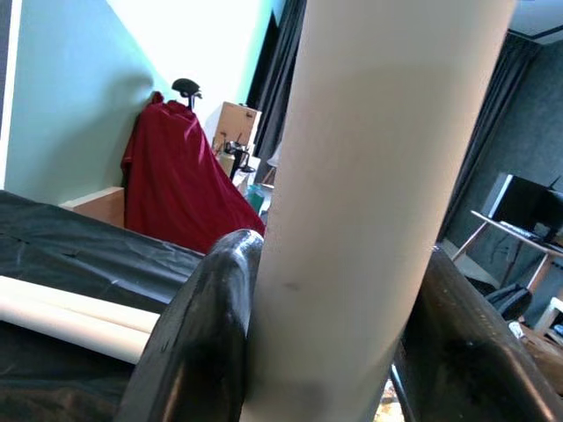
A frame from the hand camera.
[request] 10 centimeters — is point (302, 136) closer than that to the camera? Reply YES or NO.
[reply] YES.
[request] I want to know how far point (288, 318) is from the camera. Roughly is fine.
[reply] 6 centimeters.
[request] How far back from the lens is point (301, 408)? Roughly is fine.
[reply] 7 centimeters.
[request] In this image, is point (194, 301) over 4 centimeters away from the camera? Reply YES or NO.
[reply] YES.
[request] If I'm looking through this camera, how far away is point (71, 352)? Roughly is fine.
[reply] 45 centimeters.
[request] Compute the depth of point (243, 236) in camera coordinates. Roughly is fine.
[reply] 9 centimeters.
